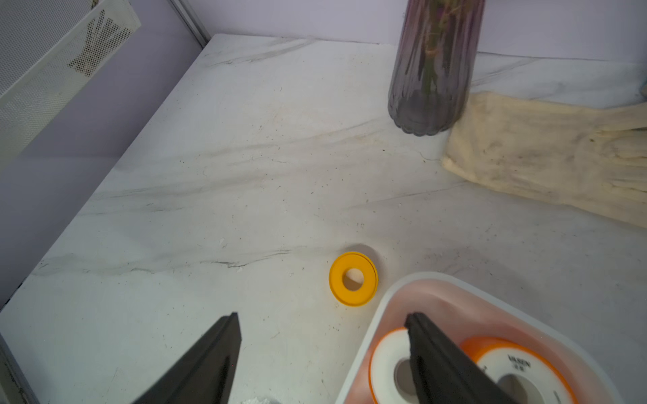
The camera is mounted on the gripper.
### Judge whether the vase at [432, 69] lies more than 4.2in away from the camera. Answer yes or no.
yes

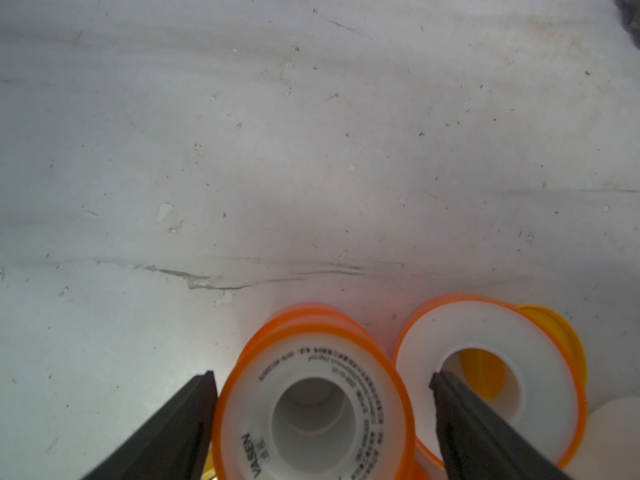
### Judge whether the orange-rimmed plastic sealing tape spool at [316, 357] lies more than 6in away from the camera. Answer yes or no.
no

